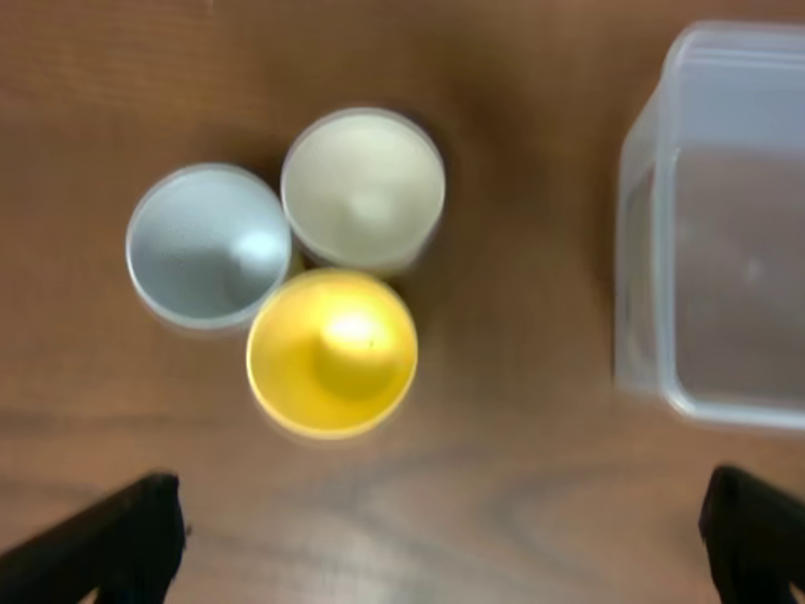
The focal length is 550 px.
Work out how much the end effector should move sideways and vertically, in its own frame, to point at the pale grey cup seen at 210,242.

12.4 cm to the left, then 3.1 cm down

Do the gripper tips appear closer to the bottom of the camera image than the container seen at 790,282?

Yes

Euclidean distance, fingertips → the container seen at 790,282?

Around 33.0 cm

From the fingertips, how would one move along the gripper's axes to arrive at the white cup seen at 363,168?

3.4 cm to the left, then 1.2 cm up, then 20.7 cm forward

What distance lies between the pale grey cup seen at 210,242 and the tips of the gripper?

Around 25.2 cm

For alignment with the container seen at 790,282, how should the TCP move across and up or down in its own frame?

22.2 cm to the right, then 6.3 cm down

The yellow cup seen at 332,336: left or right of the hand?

Left

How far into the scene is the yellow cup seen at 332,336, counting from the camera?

Around 29.7 cm

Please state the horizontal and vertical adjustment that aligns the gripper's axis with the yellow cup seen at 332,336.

5.3 cm to the left, then 7.5 cm down

